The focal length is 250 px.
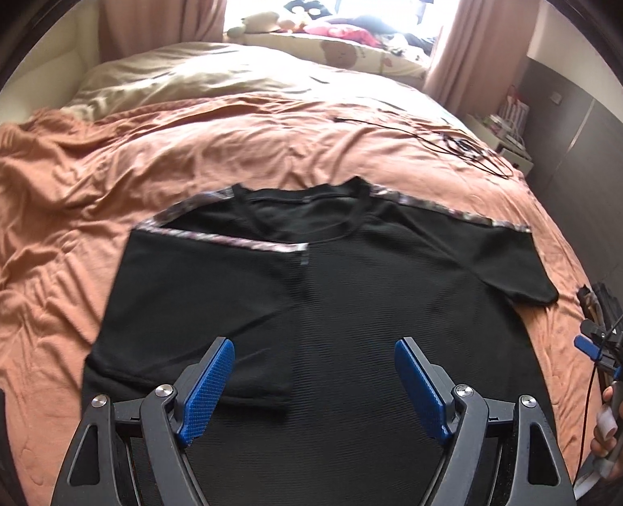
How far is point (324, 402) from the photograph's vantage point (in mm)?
190

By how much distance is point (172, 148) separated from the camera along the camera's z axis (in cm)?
35.9

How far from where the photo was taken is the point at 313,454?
0.157m

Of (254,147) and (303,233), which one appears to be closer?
(303,233)

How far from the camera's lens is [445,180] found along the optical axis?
44.9 cm

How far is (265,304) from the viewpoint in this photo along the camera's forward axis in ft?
0.807

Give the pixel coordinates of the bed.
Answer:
(87, 186)

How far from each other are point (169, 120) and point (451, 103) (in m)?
1.482

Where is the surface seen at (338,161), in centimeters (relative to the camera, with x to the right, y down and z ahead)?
(4.6, -15.6, 40.3)

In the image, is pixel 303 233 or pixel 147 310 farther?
pixel 303 233

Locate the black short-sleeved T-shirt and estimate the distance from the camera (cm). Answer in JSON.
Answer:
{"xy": [350, 295], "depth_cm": 26.7}

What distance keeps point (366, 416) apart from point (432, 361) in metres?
0.093

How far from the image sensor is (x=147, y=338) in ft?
0.646

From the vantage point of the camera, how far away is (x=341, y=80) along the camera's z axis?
82.8 cm

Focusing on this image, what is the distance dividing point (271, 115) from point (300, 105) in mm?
107

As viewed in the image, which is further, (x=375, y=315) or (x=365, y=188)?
(x=365, y=188)

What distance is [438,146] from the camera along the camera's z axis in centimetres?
55.6

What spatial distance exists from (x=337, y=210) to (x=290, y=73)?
0.657 m

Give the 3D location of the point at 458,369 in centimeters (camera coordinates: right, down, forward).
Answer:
(16.3, 12.5, 21.8)
